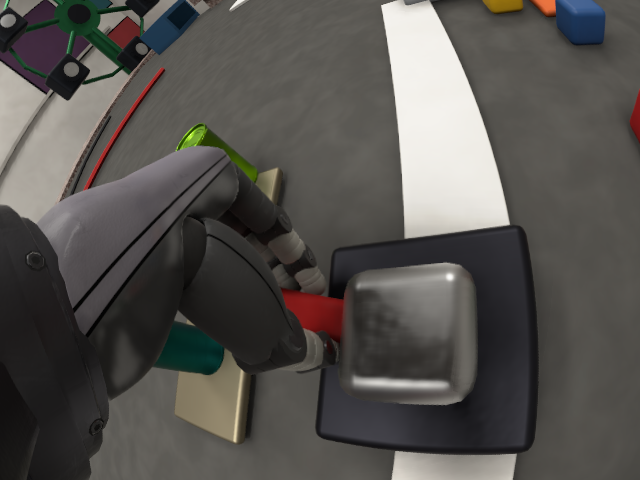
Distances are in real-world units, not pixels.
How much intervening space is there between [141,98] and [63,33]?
396.9 cm

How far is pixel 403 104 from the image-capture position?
0.27 metres

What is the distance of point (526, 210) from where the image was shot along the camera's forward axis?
18.3cm

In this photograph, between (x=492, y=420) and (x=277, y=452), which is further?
(x=277, y=452)

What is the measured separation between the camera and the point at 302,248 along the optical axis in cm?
15.7

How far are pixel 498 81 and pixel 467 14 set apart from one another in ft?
0.54

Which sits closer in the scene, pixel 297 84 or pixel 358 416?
pixel 358 416

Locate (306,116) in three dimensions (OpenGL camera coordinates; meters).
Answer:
(-0.017, 0.157, -0.356)

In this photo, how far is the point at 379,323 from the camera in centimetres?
11.5

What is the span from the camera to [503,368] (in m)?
0.12

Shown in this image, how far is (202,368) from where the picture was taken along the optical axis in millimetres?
231

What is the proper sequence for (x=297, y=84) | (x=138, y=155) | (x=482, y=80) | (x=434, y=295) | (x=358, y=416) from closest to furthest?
(x=434, y=295)
(x=358, y=416)
(x=482, y=80)
(x=297, y=84)
(x=138, y=155)

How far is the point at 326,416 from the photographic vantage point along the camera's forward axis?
156 mm

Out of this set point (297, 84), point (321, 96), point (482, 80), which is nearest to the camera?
point (482, 80)

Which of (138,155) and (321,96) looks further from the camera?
(138,155)

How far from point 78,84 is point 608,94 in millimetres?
3022

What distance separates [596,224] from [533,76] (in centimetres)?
16.8

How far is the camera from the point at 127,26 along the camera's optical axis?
334.1 centimetres

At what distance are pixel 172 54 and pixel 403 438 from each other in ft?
6.02

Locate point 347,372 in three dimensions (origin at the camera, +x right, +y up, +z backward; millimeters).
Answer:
(11, -54, -113)

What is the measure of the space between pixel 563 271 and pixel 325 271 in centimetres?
18.8

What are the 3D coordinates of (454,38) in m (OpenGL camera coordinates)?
(0.168, 0.252, -0.287)

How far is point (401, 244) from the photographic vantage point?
0.18 meters
